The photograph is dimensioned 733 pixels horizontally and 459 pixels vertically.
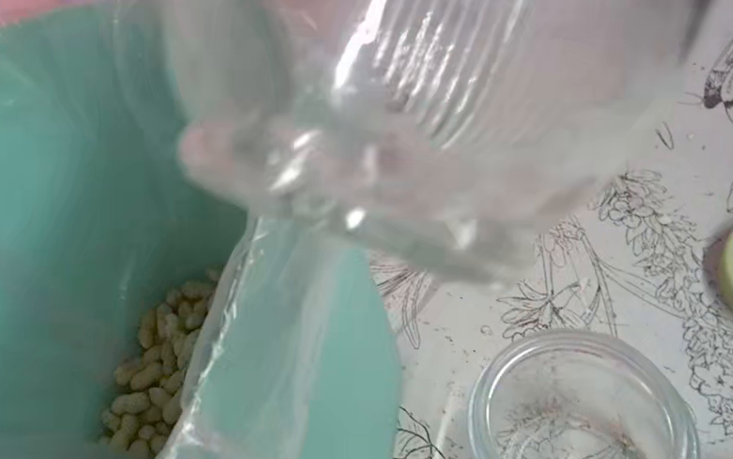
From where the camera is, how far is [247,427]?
0.516 feet

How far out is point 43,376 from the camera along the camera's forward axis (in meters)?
0.340

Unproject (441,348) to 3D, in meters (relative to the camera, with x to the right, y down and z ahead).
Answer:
(0.041, 0.069, 0.428)

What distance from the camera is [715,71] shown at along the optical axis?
47.9cm

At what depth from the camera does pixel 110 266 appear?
383 mm

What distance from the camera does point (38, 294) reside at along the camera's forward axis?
335mm

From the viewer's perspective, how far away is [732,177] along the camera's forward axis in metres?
0.444

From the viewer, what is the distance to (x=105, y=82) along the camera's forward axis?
0.296 m

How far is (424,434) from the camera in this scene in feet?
1.328

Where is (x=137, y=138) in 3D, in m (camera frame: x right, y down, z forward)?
(-0.126, -0.047, 0.327)

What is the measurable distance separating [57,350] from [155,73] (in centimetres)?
17.5

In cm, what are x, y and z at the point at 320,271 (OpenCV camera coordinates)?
(-1.5, 1.1, 18.4)

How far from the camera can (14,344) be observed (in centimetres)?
31.9
